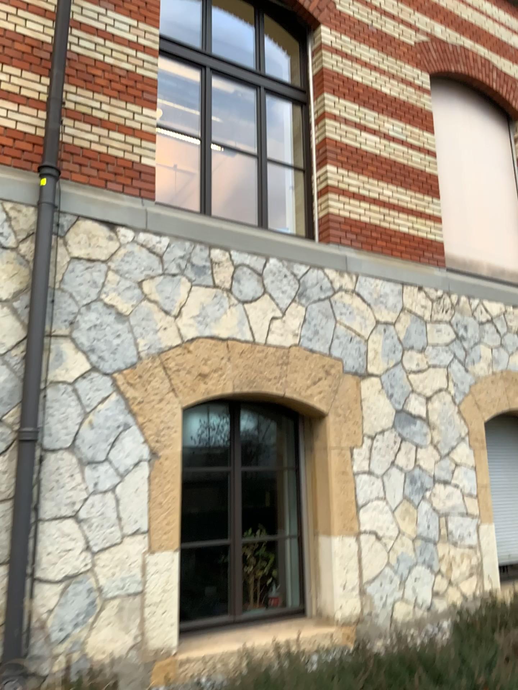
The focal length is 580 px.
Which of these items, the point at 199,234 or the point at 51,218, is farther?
the point at 199,234

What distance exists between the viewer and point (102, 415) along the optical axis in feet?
12.6

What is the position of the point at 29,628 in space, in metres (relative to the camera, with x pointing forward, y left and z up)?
(3.34, 1.32, -1.68)

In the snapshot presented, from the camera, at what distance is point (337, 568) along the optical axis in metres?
4.59

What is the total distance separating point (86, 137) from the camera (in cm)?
429

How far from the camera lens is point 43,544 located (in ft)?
11.4

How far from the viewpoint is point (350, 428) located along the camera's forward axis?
4879mm

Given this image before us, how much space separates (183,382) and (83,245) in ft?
3.93

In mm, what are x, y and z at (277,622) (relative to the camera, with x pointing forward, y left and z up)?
(4527, -157, -2236)

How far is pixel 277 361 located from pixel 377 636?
2132 mm

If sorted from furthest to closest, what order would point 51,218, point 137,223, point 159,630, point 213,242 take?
point 213,242 → point 137,223 → point 51,218 → point 159,630

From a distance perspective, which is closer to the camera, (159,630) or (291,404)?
(159,630)

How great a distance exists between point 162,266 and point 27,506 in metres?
1.88

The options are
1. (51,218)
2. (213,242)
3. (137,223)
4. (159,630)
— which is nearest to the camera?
(159,630)

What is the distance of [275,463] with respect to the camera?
4.95m

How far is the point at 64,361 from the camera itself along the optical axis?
12.4ft

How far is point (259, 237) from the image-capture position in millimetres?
4840

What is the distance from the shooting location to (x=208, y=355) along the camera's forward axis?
4332 mm

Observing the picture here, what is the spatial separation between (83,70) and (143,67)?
0.52m

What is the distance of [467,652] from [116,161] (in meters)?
3.91

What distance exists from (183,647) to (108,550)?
99 centimetres

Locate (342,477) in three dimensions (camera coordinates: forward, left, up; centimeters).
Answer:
(473, -69, -114)
